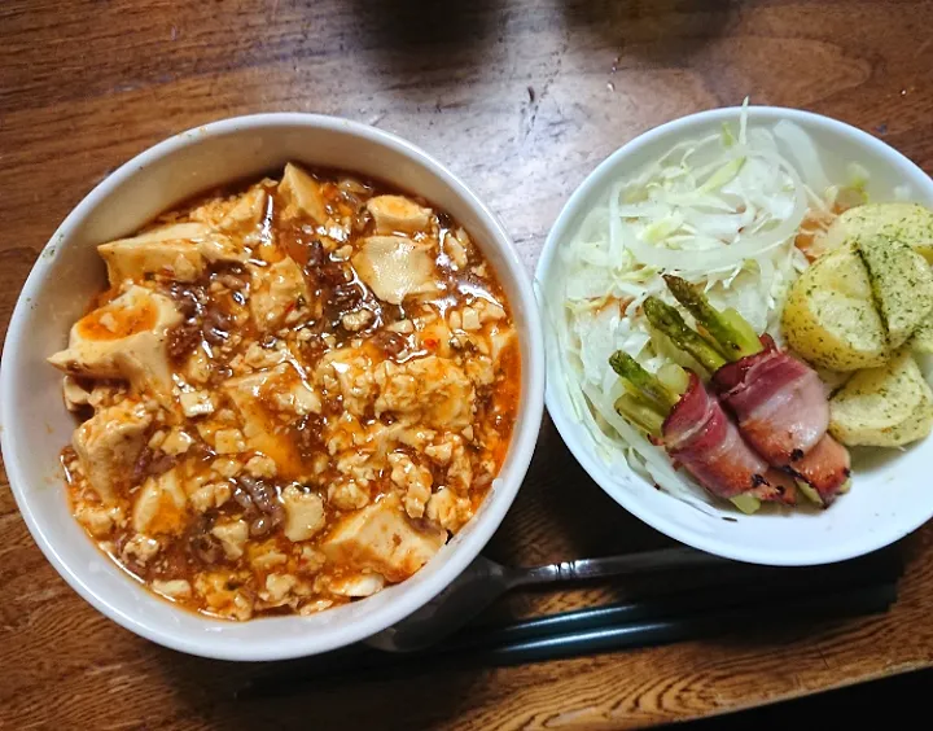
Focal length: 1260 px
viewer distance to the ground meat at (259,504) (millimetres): 364
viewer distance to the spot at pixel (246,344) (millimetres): 371
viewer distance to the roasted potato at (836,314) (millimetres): 393
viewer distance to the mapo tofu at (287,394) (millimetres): 365
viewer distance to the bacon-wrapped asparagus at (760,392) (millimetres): 389
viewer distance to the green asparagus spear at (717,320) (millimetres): 398
